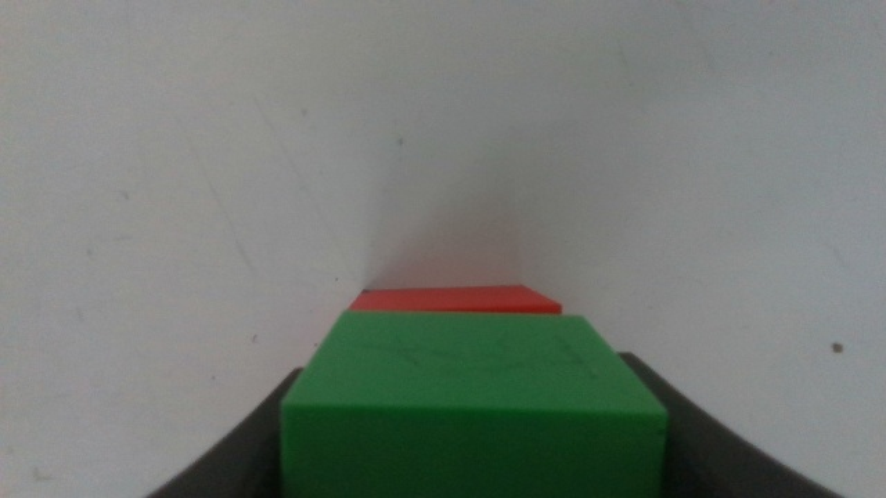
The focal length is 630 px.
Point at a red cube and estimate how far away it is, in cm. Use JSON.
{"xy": [454, 299], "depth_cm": 18.3}
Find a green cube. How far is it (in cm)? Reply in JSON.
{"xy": [475, 401], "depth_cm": 9.4}
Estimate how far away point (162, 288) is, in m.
0.186
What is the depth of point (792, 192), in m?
0.198
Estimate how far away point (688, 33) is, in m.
0.194
